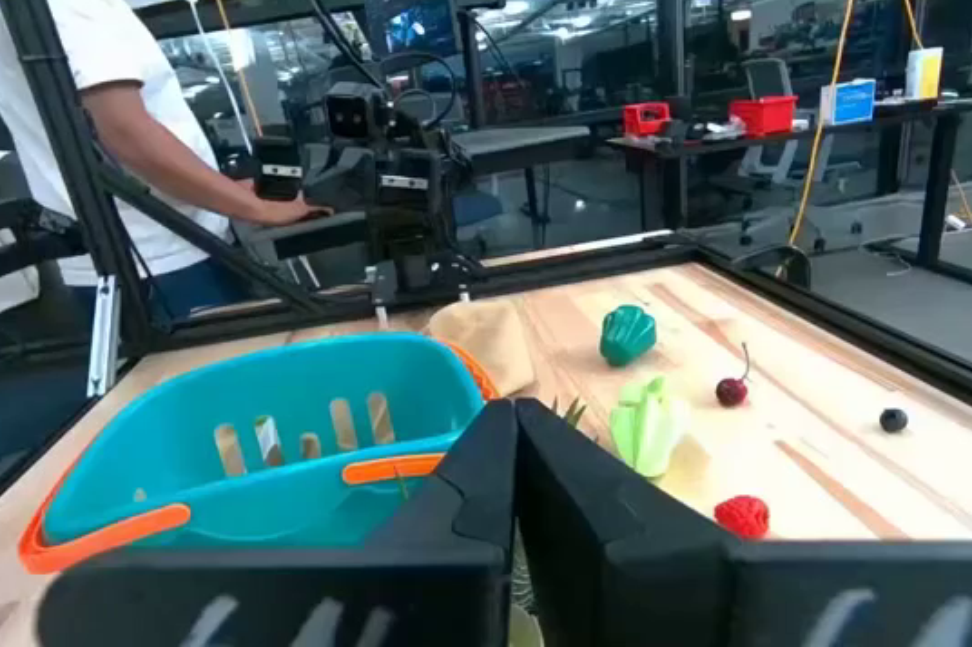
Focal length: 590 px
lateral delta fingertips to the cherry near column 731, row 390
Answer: 19.1 cm to the right
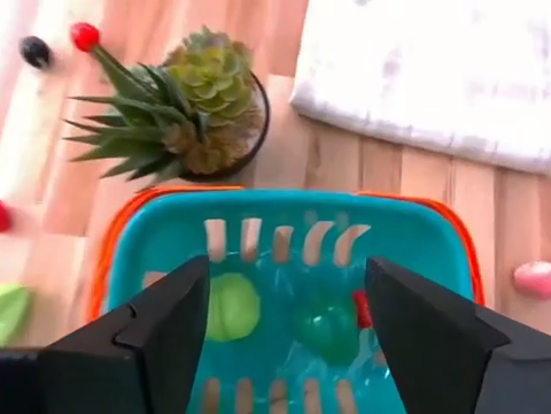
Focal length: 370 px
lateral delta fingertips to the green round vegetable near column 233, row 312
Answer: 3.0 cm to the left
